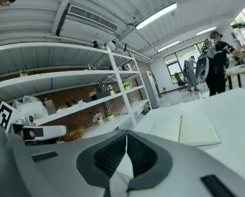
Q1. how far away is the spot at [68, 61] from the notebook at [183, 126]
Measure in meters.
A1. That's roughly 1.694 m.

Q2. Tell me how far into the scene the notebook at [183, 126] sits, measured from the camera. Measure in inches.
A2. 11.1 in or so.

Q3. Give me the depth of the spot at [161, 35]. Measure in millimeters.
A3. Close to 2563 mm.

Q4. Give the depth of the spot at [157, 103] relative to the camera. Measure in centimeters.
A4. Approximately 283.2 cm.

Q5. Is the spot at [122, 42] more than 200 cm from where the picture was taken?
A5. Yes.

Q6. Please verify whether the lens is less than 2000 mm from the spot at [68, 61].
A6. Yes.

